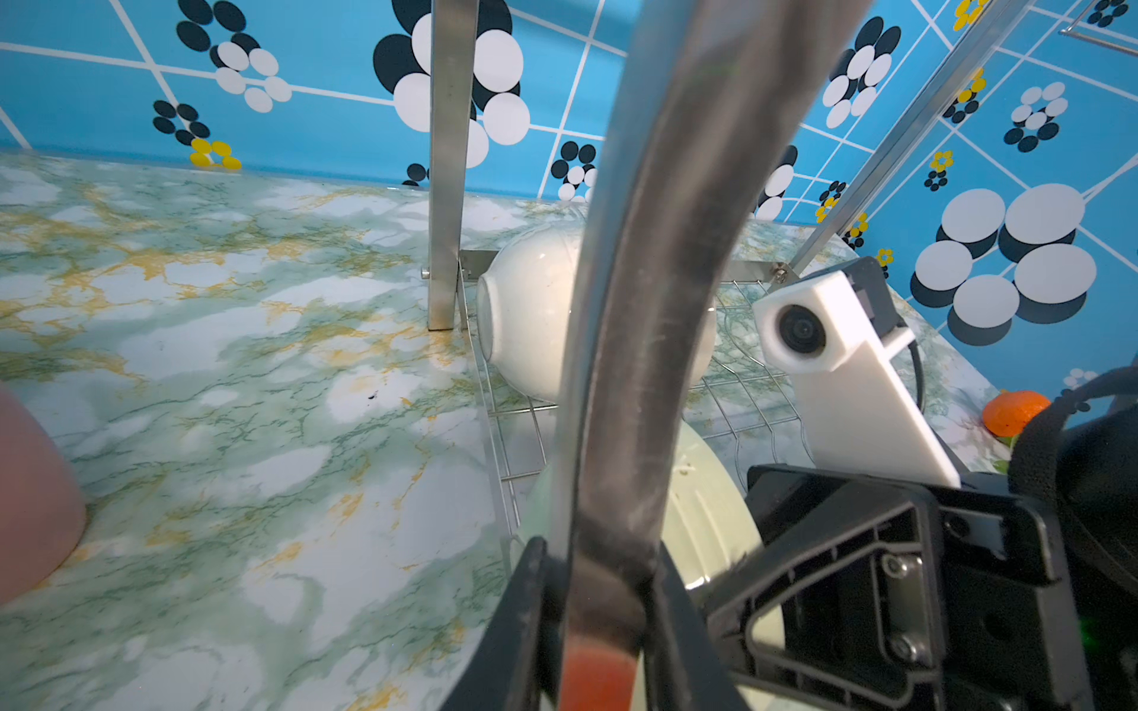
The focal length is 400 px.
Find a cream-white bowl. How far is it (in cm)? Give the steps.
Pixel: (523, 302)
Edges: (511, 384), (534, 230)
Apparent size = sqrt((534 - 511)^2 + (384 - 230)^2) = 156 px
True size: about 8.8 cm
Distance = focal length * true size / apparent size = 400 * 8.8 / 156 = 22.6 cm
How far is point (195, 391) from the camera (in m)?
0.251
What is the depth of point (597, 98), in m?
0.511
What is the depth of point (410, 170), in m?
0.480
